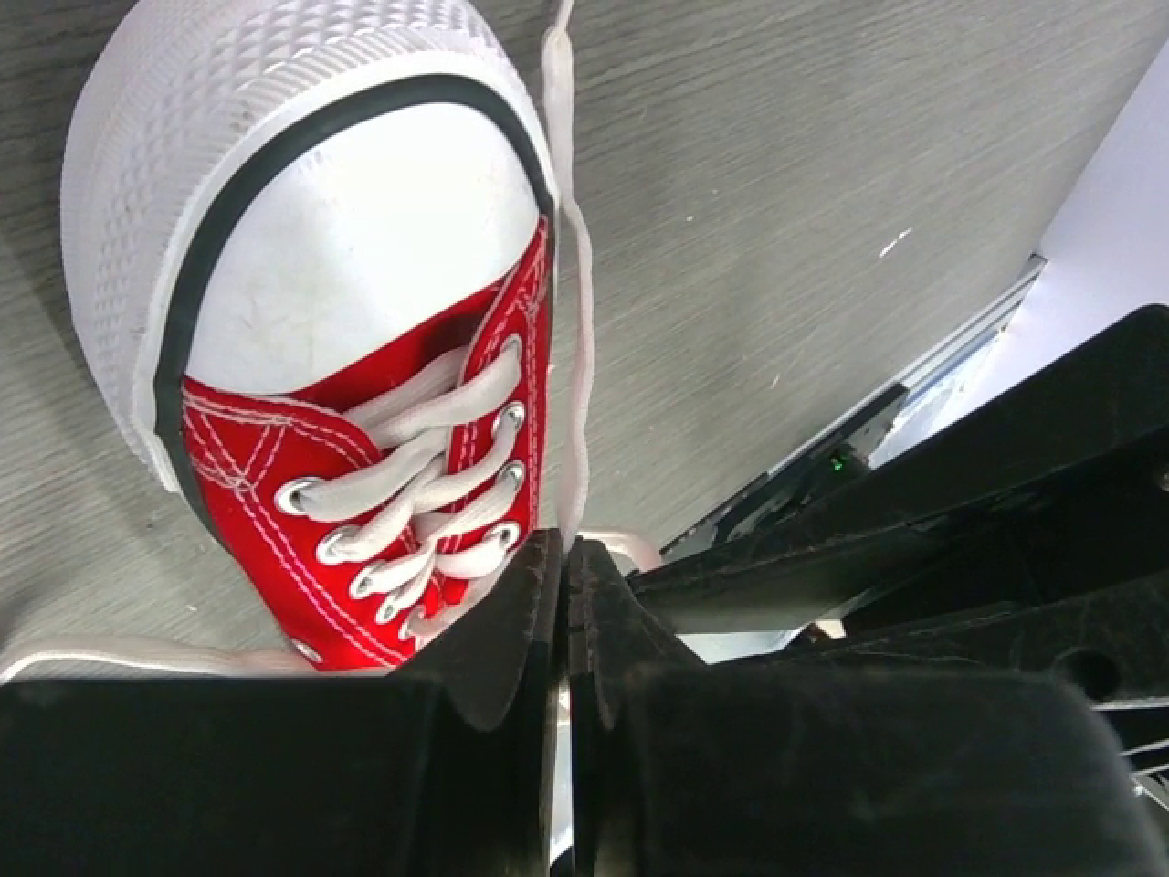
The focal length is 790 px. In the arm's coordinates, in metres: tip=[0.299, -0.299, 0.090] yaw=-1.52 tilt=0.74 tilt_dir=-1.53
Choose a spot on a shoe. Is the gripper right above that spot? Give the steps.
Shoe: at (313, 205)
Spot straight below the gripper: (482, 467)
Gap right in the picture ≈ -0.020 m
Gap up in the picture ≈ 0.069 m
Picture right, in the arm's axes = (cos(yaw), sin(yaw)) = (cos(-1.52), sin(-1.52)) = (0.051, -0.999)
Picture up, in the arm's axes = (-sin(yaw), cos(yaw)) = (0.999, 0.051)
Move = gap right · picture right + gap up · picture up = -0.020 · (0.051, -0.999) + 0.069 · (0.999, 0.051) = (0.068, 0.023) m
New position = tip + move = (0.299, -0.299) + (0.068, 0.023) = (0.367, -0.276) m
Length of the move = √(0.068² + 0.023²) = 0.072 m
Lined up (within 0.02 m)? 0.072 ≥ 0.02, so no
